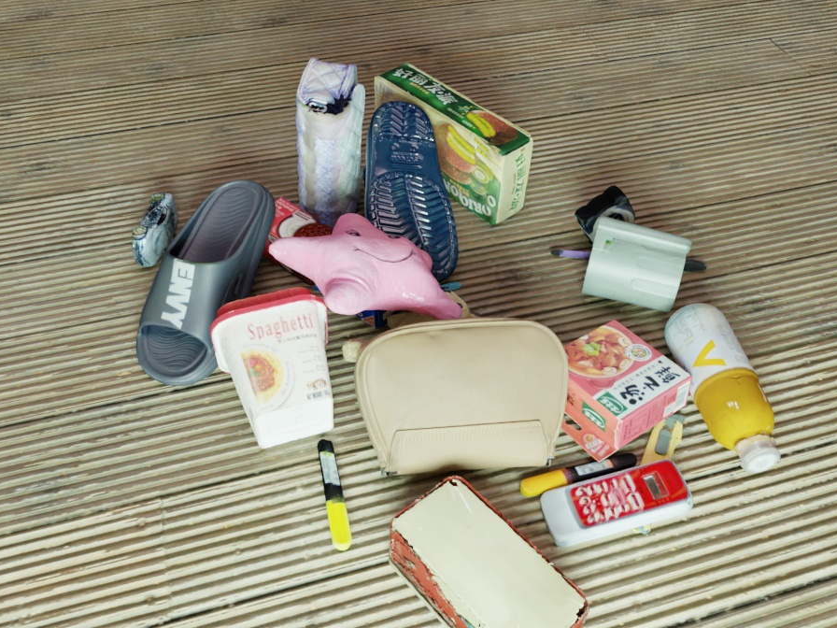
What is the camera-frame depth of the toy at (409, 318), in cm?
91.5
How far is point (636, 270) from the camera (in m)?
0.925
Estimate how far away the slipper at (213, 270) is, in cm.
93.8
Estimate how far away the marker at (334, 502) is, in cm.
80.7
